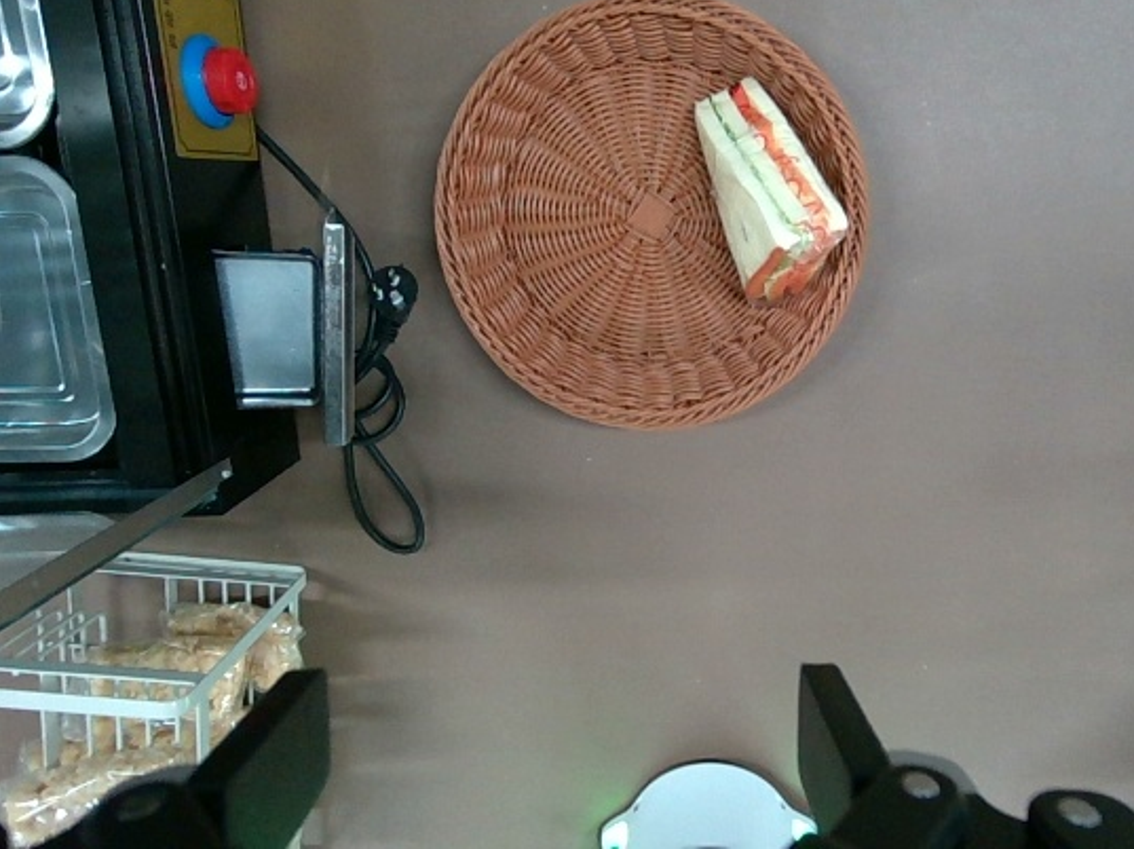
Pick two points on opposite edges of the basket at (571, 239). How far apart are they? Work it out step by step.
Real size: about 29.1 cm
Opposite edges: (433, 210), (868, 210)
Size in pixels = 868 - 433 = 435 px
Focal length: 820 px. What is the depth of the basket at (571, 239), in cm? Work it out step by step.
Distance from the camera = focal length * real size / size in pixels = 820 * 29.1 / 435 = 54.9 cm
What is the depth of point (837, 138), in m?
0.536
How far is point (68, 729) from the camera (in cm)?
56.6
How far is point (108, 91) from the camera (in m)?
0.454
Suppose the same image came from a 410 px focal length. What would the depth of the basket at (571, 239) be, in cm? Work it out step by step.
Distance from the camera = focal length * real size / size in pixels = 410 * 29.1 / 435 = 27.4 cm
